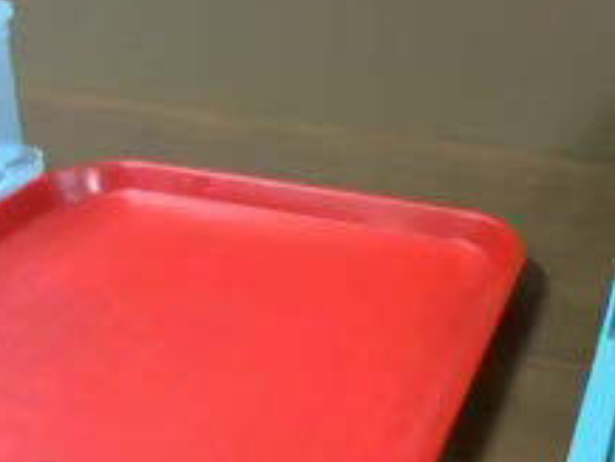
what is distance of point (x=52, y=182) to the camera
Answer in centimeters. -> Looking through the camera, point (x=52, y=182) is about 59.2 centimeters away.
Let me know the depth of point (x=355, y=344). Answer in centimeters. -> Seen from the camera, point (x=355, y=344) lies at a depth of 44.0 centimeters.
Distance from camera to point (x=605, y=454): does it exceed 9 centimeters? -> yes
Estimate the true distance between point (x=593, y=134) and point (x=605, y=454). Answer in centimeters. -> As the crow flies, point (x=593, y=134) to point (x=605, y=454) is 41.5 centimeters.
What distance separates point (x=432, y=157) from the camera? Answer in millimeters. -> The camera sees point (x=432, y=157) at a depth of 626 millimeters.
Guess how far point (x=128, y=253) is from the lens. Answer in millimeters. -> Measured from the camera, point (x=128, y=253) is 535 millimeters away.
